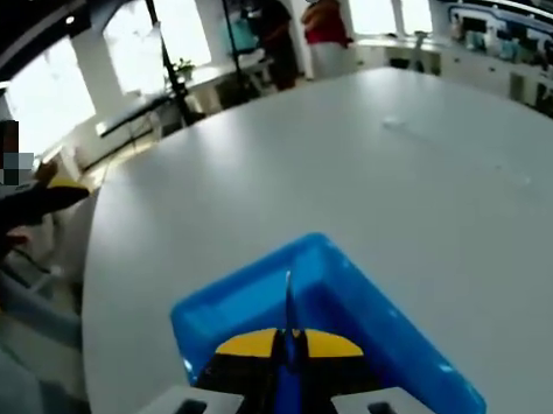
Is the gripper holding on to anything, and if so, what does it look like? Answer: Possibly a thin, dark, pointed object
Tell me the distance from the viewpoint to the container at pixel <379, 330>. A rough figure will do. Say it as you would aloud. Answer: Fourteen centimetres.
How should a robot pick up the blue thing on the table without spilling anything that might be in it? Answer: Grip it firmly by a side wall and lift it slowly while keeping it level.
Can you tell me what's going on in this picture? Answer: A gripper with yellow and black fingers reaches over a blue bin on a large pale table, with people and bright windows in the background.
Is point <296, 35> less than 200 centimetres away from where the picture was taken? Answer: No.
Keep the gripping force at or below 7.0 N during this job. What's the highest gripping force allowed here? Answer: 7.0 N
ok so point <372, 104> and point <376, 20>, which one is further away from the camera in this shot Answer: Point <376, 20>.
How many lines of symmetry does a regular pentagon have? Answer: A regular pentagon has five lines of symmetry.
